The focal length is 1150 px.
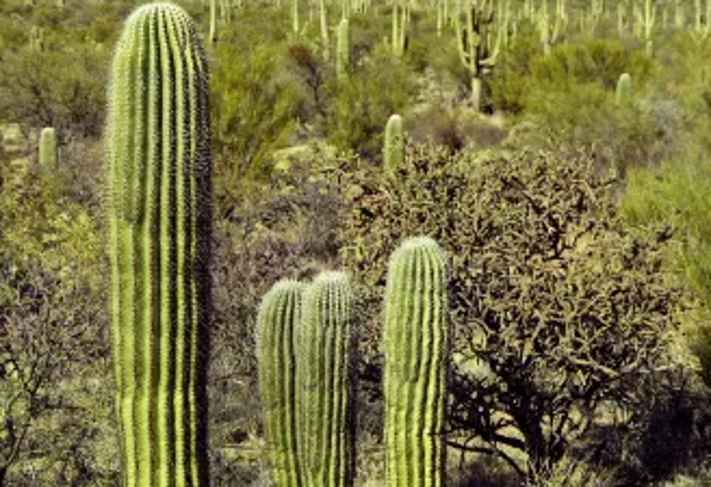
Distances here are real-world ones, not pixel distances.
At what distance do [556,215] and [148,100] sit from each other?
399 centimetres

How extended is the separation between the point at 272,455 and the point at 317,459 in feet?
1.07

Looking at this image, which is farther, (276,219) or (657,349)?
(276,219)

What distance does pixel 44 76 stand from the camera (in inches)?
905

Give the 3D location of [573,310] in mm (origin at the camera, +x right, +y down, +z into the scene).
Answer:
(1485, 461, 7765)

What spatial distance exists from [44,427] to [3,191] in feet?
13.1

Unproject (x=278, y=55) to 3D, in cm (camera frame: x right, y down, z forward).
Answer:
(-170, -421, 2583)

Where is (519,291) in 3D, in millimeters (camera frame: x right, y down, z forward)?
(1144, 335, 7997)

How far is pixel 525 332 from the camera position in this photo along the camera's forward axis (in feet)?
26.0

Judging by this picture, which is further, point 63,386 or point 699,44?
point 699,44

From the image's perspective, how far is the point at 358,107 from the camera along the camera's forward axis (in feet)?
72.4

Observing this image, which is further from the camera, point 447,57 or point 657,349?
point 447,57

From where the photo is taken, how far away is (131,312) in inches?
221

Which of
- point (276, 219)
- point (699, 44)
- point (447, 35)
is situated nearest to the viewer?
point (276, 219)

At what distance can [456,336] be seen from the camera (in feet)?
27.4

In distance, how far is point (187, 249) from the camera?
5686 millimetres

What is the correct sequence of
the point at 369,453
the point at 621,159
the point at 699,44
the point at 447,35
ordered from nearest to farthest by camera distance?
1. the point at 369,453
2. the point at 621,159
3. the point at 699,44
4. the point at 447,35

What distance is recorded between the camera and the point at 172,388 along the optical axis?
18.7ft

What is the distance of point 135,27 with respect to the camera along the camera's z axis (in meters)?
5.77

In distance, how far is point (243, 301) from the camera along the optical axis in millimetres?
11070

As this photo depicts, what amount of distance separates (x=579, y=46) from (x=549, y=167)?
19187 mm

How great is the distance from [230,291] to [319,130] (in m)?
14.3

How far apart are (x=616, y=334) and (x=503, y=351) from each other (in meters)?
0.82
